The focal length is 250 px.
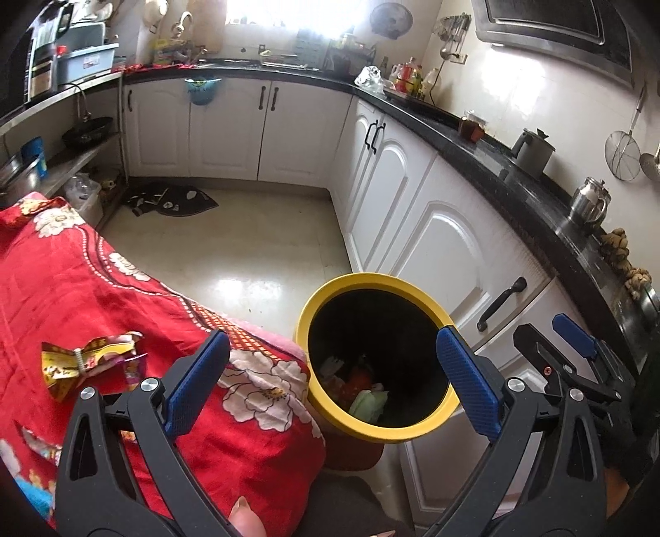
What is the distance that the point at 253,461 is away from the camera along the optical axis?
0.154 meters

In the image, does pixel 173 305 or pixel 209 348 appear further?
pixel 173 305

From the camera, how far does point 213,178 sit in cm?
129.7

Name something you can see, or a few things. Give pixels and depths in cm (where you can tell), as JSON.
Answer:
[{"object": "black counter", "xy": [515, 181]}, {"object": "red floral cloth", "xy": [103, 297]}, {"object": "crumpled yellow wrapper", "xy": [82, 359]}, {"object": "dark mat", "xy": [173, 200], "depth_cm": 118.8}, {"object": "pale floor", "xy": [247, 248], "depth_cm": 112.2}]

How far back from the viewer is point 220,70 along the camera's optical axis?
2.841ft

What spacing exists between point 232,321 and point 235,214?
1.127 meters

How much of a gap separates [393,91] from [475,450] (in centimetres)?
112.9

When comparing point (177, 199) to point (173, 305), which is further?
point (177, 199)

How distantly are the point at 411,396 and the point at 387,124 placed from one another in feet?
2.655

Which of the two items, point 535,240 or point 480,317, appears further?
point 480,317

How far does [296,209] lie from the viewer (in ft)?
4.638

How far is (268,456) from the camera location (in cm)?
16.4

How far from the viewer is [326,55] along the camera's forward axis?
125.5 centimetres

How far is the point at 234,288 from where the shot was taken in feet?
3.121

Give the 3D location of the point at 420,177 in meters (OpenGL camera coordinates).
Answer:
(0.229, 0.215, -0.587)

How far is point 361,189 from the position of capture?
97.5cm

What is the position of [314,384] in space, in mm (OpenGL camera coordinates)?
(-17, -140, -271)

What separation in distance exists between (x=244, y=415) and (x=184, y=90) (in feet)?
4.497
